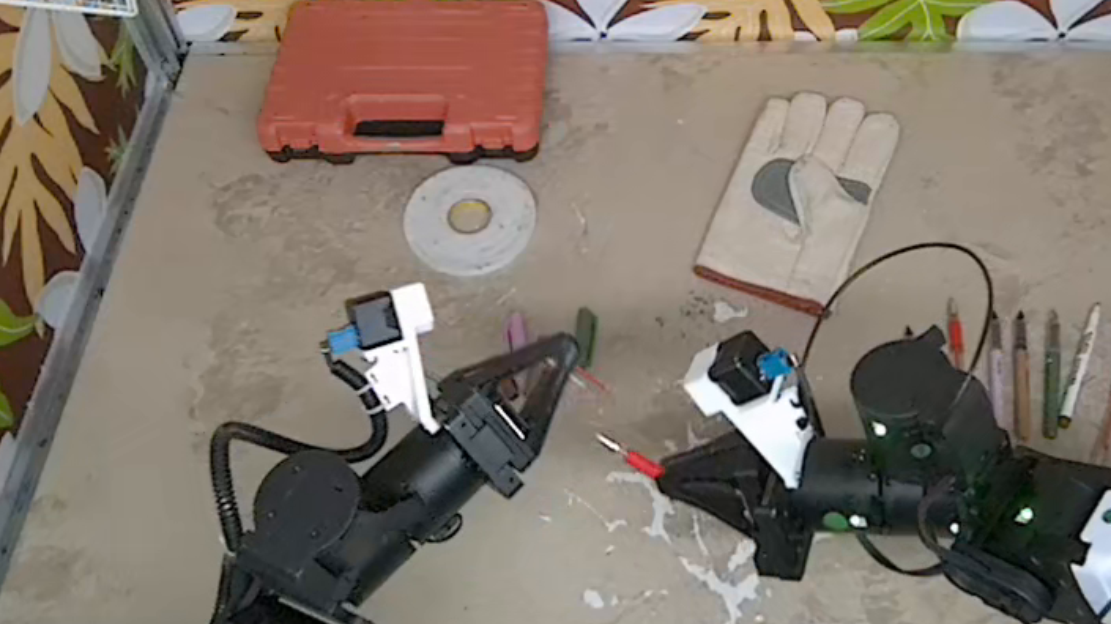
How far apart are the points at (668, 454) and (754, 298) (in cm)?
28.8
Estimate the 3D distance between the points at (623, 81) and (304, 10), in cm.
33.8
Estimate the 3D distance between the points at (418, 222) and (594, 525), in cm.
33.5
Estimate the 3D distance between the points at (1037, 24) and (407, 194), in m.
0.69
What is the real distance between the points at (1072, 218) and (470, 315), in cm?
57.0
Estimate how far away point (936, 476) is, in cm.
63.0
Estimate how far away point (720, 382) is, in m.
0.67
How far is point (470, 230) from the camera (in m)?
1.07
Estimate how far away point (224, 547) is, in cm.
60.8
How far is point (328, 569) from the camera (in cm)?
62.7
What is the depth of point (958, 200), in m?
1.10
